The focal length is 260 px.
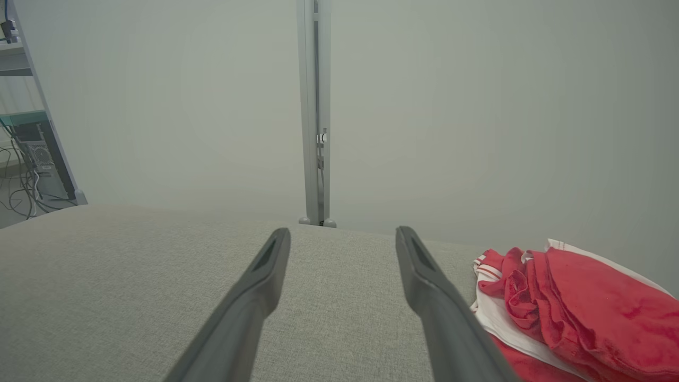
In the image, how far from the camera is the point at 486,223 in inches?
24.11

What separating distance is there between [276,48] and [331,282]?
544 millimetres

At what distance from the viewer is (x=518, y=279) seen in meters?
0.267

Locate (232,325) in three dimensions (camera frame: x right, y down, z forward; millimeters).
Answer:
(-27, 34, 65)

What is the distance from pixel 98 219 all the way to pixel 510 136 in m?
0.842

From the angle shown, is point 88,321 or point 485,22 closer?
point 88,321

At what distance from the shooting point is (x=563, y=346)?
18.7 centimetres

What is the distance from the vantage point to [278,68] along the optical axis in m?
0.613

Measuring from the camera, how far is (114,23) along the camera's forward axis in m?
0.641

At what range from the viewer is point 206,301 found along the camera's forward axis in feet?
0.885

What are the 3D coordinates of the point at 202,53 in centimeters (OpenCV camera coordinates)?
(-33.2, -33.8, 63.4)

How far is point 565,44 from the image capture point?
0.455 m

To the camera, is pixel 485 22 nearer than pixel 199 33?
Yes

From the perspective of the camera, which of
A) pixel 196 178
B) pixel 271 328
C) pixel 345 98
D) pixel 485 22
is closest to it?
pixel 271 328

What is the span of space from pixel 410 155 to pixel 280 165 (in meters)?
0.338

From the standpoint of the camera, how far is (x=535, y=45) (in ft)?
1.541

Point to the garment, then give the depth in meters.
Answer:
[572, 307], 0.207 meters

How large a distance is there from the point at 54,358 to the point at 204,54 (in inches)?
25.50
